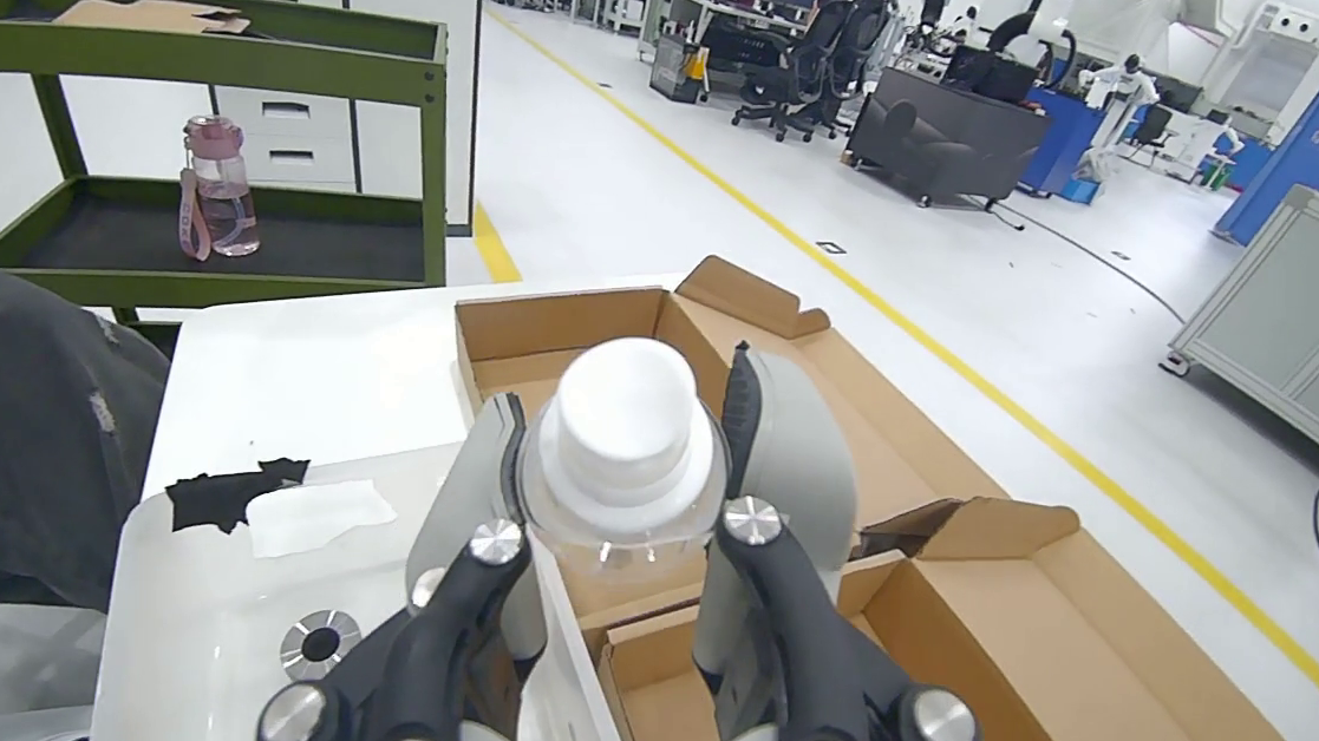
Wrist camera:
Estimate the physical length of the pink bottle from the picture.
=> End to end, the pink bottle spans about 0.219 m.
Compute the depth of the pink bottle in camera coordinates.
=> In camera coordinates, the pink bottle has a depth of 0.916 m.
